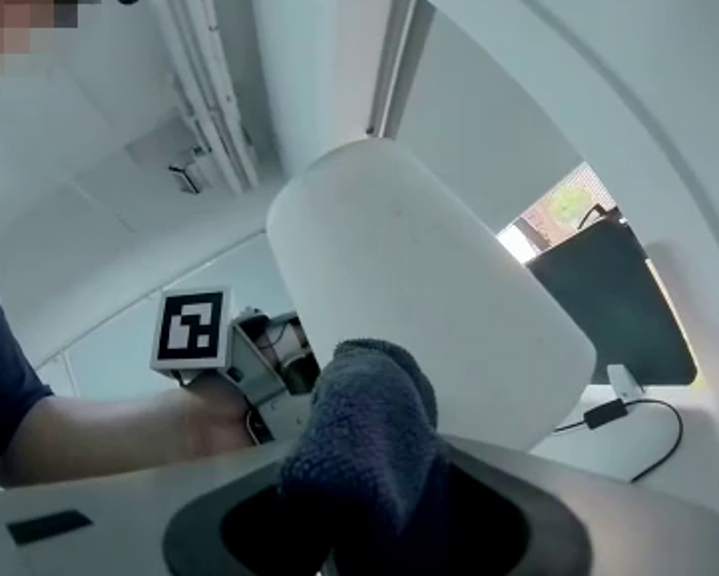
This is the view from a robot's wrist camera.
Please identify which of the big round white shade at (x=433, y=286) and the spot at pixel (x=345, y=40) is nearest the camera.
the big round white shade at (x=433, y=286)

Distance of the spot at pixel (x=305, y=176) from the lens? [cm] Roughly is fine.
16cm

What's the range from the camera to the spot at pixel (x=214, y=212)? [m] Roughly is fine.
2.61m

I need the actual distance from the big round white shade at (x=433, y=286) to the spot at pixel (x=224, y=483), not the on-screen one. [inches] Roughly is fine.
4in

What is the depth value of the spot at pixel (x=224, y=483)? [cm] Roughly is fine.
7cm

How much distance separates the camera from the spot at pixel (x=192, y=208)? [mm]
2601mm

